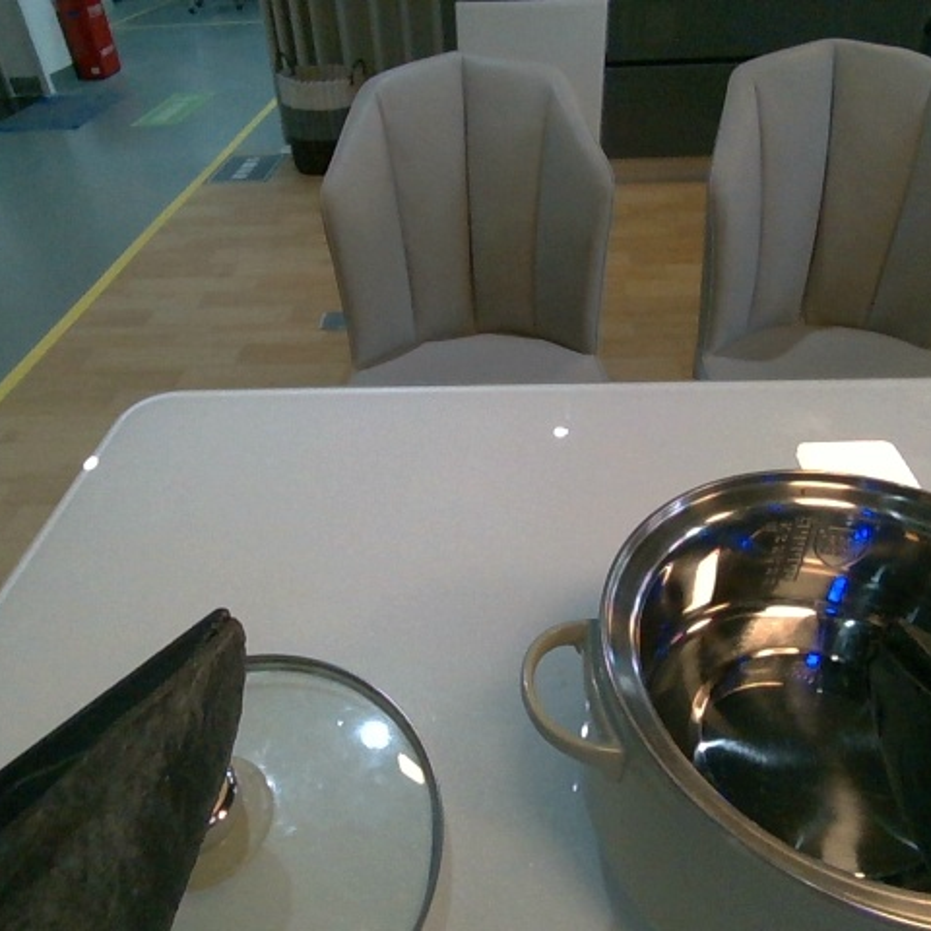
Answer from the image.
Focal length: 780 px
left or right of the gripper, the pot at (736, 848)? right
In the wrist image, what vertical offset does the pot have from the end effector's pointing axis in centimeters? 18.3 down
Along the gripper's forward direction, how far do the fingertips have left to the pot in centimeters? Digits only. 9.5
